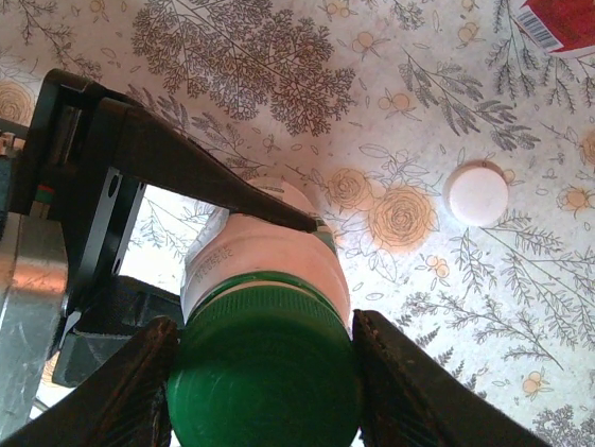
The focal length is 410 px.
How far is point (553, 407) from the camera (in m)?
0.289
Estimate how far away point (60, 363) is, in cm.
12.9
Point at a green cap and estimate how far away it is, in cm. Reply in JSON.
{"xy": [264, 367], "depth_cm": 8.1}
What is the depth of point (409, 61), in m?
0.273
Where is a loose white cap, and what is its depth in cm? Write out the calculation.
Pixel: (477, 195)
Edges: (448, 196), (508, 196)
Size in pixels = 508 - 448 = 60 px
Real size ≈ 3.9 cm
Distance = focal length · real size / size in pixels = 410 · 3.9 / 60 = 26.6 cm
